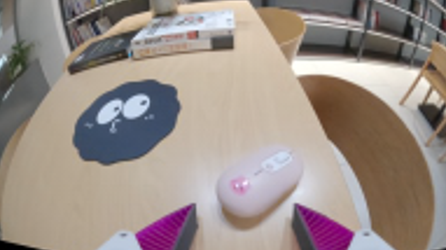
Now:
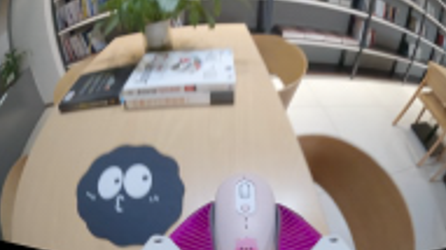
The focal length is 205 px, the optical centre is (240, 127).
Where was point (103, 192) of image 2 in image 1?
[101, 120]
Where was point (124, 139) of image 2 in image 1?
[128, 79]
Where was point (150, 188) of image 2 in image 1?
[147, 109]
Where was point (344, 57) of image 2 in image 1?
[350, 39]
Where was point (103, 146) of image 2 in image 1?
[108, 87]
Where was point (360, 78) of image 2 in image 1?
[367, 60]
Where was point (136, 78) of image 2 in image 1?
[143, 33]
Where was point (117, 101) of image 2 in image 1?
[125, 54]
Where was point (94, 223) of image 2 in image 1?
[86, 148]
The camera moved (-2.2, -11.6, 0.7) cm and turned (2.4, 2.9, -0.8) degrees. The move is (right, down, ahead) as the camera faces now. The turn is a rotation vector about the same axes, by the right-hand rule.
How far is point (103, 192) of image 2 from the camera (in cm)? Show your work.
In image 1: (101, 120)
Lens distortion: too large to triangulate
Depth by eye: about 28.0 cm
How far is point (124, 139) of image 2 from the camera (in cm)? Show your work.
In image 1: (128, 79)
Lens distortion: too large to triangulate
Depth by eye: about 37.5 cm
